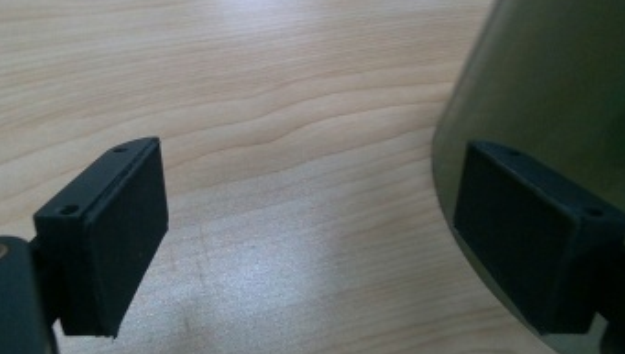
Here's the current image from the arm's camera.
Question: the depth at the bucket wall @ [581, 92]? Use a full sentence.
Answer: From the lens, the bucket wall @ [581, 92] is about 0.112 meters away.

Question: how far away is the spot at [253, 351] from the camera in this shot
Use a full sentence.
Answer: Seen from the camera, the spot at [253, 351] lies at a depth of 0.131 meters.

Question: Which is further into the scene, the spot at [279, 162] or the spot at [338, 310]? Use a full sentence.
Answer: Seen from the camera, of the spot at [279, 162] and the spot at [338, 310] the further one is the spot at [279, 162].

